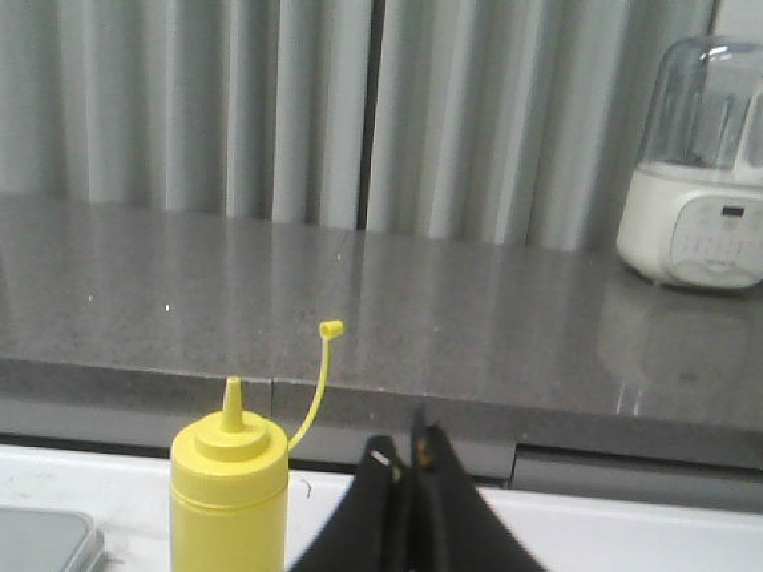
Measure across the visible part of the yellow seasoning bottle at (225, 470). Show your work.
Real size ≈ 6.1 cm
Endpoints: (171, 457), (286, 486)
Size in pixels = √((286 − 171)² + (486 − 457)²) = 119 px
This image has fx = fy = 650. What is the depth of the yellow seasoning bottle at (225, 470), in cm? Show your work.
Depth = focal length × real size ÷ size in pixels = 650 × 6.1 ÷ 119 = 33.3 cm
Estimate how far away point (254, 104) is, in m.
1.131
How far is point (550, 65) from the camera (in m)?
1.092
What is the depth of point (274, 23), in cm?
109.9
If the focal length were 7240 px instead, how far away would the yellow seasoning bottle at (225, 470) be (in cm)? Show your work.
Depth = focal length × real size ÷ size in pixels = 7240 × 6.1 ÷ 119 = 371.1 cm
